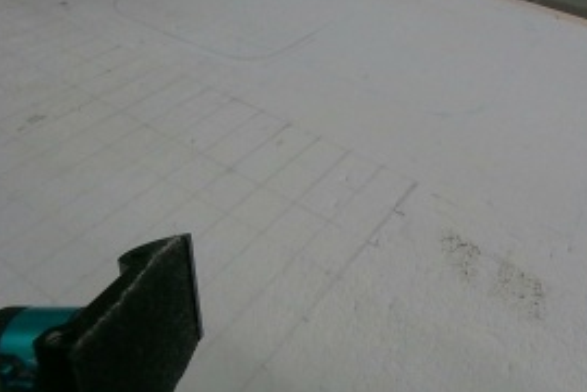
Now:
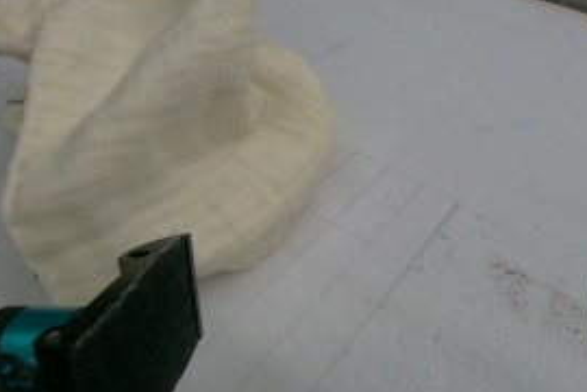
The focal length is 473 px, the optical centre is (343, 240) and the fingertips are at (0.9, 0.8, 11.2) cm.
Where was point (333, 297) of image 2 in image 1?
[294, 270]
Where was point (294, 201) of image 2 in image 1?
[258, 184]
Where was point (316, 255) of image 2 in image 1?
[278, 233]
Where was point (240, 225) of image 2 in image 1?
[206, 207]
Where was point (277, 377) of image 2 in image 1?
[240, 343]
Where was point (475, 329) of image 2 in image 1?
[427, 296]
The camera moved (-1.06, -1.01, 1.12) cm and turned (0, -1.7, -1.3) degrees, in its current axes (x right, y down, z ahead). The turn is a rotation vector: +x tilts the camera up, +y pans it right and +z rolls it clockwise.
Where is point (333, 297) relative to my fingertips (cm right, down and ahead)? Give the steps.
Same point in image 1: (294, 270)
Lens distortion: small
With the camera's turn undone = (294, 270) rotated by (0, 1.7, 1.3) degrees = (307, 269)
Disparity in y = 269 − 297 = -28 px
Pixels from centre = 269 − 240 = 29 px
Depth = (focal length × move down − pixels from centre × move ahead) ÷ disparity = (473 × (-1.01) − 29 × 1.12) ÷ (-28) = (-477.73 − 32.48) ÷ (-28) = -510.21 ÷ (-28) = 18.2 cm
Right of the camera = (x − centre x) × depth ÷ focal length = (333 − 343) × 18.2 ÷ 473 = -0.4 cm
Down from the camera = (y − centre y) × depth ÷ focal length = (297 − 240) × 18.2 ÷ 473 = 2.2 cm
From the fingertips = (right, down, depth) − fingertips = (-0.4, 2.2, 18.2) − (0.9, 0.8, 11.2) = (-1.3, 1.4, 7.0) cm
Between the fingers? no
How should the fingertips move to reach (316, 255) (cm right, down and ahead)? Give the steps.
Same point in image 1: (278, 233)
Lens distortion: small
With the camera's turn undone = (278, 233) rotated by (0, 1.7, 1.3) degrees = (292, 232)
Disparity in x = 292 − 316 = -24 px
Pixels from centre = 292 − 343 = -51 px
Depth = (focal length × move right − pixels from centre × move ahead) ÷ disparity = (473 × (-1.06) − (-51) × 1.12) ÷ (-24) = (-501.38 − (-57.12)) ÷ (-24) = -444.26 ÷ (-24) = 18.5 cm
Right of the camera = (x − centre x) × depth ÷ focal length = (316 − 343) × 18.5 ÷ 473 = -1.1 cm
Down from the camera = (y − centre y) × depth ÷ focal length = (255 − 240) × 18.5 ÷ 473 = 0.6 cm
From the fingertips = (right, down, depth) − fingertips = (-1.1, 0.6, 18.5) − (0.9, 0.8, 11.2) = (-2.0, -0.2, 7.3) cm
Between the fingers? no
